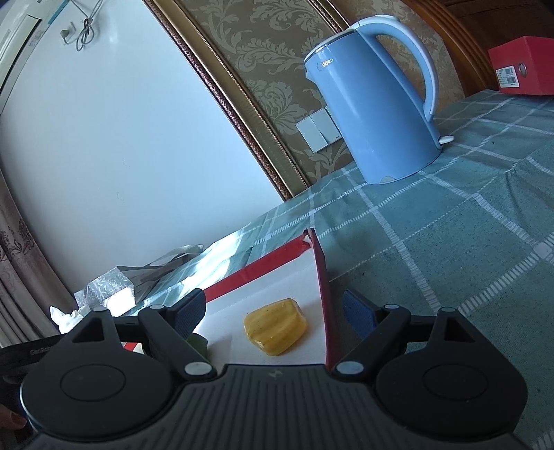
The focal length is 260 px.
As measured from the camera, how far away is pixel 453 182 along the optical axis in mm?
239

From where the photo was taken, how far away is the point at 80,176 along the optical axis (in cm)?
81.0

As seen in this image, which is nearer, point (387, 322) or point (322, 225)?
point (387, 322)

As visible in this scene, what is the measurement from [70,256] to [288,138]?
1.139 m

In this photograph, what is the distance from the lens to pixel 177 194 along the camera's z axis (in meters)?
0.780

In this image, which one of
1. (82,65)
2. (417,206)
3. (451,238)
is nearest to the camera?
(451,238)

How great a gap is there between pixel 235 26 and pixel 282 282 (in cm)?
65.4

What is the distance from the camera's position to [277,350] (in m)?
0.186

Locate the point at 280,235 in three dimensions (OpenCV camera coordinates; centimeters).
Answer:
(1.0, 0.8, 42.9)

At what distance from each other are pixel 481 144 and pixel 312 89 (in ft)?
1.444

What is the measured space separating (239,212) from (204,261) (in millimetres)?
225

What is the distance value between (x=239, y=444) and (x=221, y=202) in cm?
75.2

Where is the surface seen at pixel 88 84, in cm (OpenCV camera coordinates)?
(-70.0, -54.9, 66.8)

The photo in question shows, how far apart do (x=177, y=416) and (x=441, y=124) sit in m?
0.580

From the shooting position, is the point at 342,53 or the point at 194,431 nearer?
the point at 194,431

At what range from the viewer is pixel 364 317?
103mm

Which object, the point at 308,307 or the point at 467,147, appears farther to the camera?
the point at 467,147

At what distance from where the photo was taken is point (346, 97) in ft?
1.078

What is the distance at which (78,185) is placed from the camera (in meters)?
0.825

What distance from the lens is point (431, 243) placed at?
0.192 metres

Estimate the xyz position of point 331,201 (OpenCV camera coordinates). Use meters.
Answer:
(0.093, -0.048, 0.423)

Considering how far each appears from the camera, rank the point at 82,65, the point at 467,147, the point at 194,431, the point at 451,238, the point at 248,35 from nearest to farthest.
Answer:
the point at 194,431 → the point at 451,238 → the point at 467,147 → the point at 248,35 → the point at 82,65

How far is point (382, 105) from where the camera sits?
307mm
